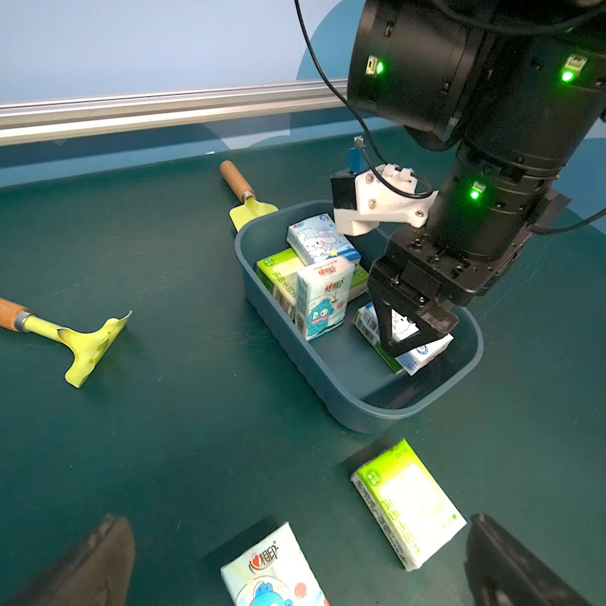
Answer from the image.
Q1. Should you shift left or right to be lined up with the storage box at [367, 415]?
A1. right

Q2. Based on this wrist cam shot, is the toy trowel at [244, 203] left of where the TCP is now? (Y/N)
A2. Y.

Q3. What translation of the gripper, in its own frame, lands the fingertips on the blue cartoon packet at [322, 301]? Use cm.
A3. Measured from the fingertips in the gripper's frame, the blue cartoon packet at [322, 301] lies 2.1cm to the right, 3.8cm down and 23.0cm forward.

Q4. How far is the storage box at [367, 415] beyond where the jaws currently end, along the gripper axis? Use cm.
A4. About 14.4cm.

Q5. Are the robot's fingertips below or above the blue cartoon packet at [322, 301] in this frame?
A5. The robot's fingertips appear below the blue cartoon packet at [322, 301] in the frame.

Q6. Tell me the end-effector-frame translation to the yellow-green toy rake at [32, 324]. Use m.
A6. You'd move 0.236m to the left, 0.046m down and 0.205m forward.

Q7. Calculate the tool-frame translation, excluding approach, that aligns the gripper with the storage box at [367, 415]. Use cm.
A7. The in-plane displacement from the gripper axis to the storage box at [367, 415] amounts to 5.3cm to the right and 9.1cm down.

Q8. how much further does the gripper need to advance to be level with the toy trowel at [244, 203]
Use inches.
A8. Roughly 15.5in.

